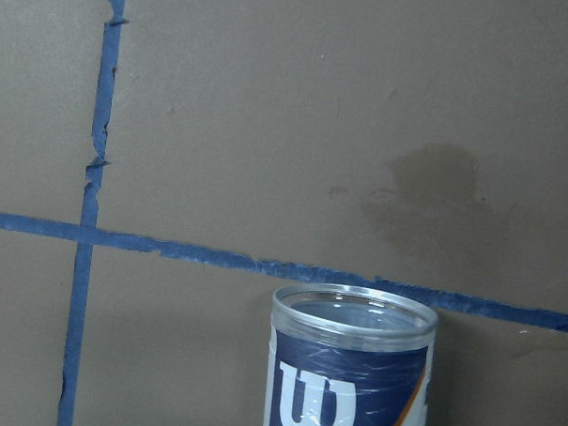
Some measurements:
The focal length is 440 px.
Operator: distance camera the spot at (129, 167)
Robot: 258 mm
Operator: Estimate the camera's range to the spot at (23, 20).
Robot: 262 mm
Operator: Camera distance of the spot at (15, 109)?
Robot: 265 mm
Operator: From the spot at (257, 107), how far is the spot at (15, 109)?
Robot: 149 mm
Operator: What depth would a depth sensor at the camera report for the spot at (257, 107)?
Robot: 247 mm
